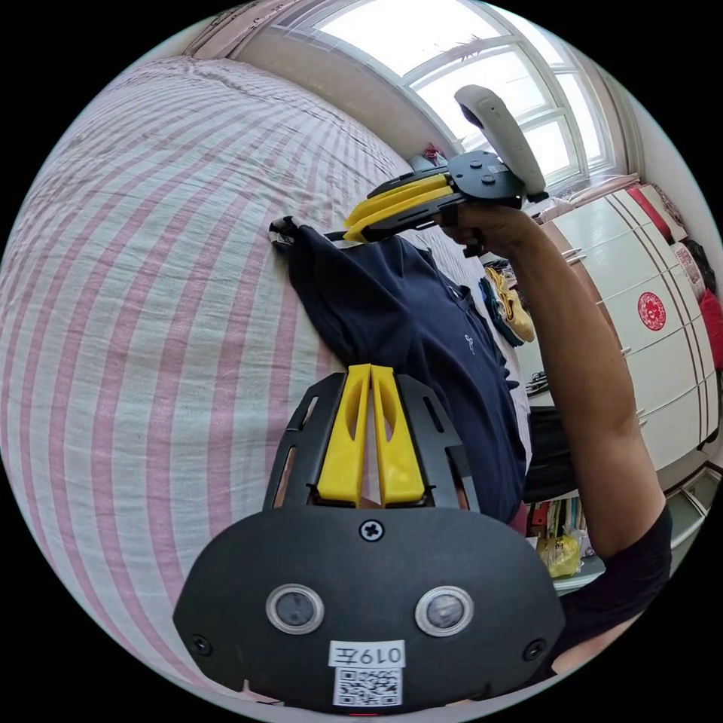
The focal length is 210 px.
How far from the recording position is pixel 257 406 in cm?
10.9

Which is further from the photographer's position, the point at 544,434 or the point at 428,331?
the point at 544,434

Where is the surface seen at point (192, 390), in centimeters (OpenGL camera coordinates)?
(-8.8, -1.1, -8.6)

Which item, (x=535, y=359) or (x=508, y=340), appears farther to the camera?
(x=535, y=359)

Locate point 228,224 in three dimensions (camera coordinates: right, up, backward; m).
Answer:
(-0.102, 0.107, -0.117)

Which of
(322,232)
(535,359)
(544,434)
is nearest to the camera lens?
(322,232)

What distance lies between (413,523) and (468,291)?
1.711 ft

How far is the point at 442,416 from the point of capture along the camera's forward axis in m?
0.086

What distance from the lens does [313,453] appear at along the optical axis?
0.238ft

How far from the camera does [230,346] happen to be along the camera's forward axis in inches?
4.16

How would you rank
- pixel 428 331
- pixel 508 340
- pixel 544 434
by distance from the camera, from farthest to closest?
pixel 544 434 > pixel 508 340 > pixel 428 331

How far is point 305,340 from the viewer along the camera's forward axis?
0.143 meters

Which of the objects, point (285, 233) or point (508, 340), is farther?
point (508, 340)

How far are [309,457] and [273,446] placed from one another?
0.050 m

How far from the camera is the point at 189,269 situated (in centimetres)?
9.3

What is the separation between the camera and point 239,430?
0.323 feet

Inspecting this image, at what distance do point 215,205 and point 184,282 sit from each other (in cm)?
8.0

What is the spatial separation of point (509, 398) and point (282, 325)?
1.783 ft

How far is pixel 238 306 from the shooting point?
113 millimetres

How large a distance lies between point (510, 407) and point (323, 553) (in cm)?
53.6

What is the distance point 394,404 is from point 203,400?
0.315 feet

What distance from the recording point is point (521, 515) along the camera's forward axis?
1.365 feet

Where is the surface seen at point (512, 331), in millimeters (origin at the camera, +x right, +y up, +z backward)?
(602, 149, -744)
